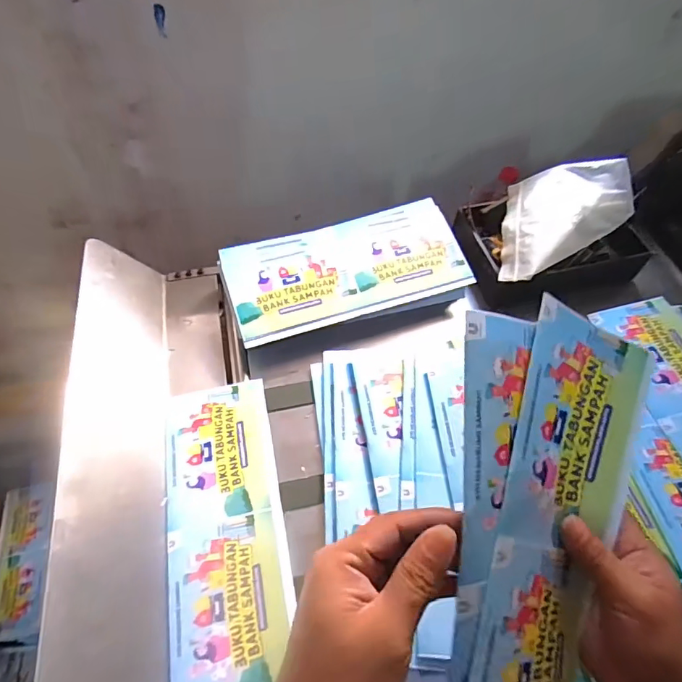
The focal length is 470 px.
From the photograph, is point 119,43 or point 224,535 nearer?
point 224,535

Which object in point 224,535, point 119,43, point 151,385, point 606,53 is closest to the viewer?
point 224,535

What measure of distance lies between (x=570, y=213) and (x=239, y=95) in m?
0.532

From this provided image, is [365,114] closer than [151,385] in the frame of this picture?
No

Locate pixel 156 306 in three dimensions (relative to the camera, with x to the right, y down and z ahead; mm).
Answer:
(-247, -46, 634)

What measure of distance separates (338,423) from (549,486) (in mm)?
259

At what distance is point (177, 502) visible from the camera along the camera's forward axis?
0.495 meters

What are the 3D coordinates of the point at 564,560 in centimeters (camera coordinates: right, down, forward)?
(14.8, 14.6, 31.3)

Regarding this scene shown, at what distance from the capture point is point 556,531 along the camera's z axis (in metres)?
0.311

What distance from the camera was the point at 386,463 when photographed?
493 millimetres

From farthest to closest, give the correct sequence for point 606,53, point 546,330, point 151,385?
point 606,53
point 151,385
point 546,330

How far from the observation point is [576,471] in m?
0.324

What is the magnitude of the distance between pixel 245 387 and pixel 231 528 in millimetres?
162

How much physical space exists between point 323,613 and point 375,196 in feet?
2.545

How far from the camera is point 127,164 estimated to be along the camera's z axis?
0.755 meters

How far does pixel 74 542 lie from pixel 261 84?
691mm

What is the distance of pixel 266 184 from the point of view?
2.779 feet

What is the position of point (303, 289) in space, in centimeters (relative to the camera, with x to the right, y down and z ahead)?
(-4.7, -6.4, 59.7)

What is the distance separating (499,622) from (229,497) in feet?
1.008

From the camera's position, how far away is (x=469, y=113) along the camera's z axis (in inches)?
32.45

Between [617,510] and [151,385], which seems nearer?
[617,510]

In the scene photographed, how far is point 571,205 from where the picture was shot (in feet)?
1.989

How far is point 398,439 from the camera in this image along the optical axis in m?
0.505
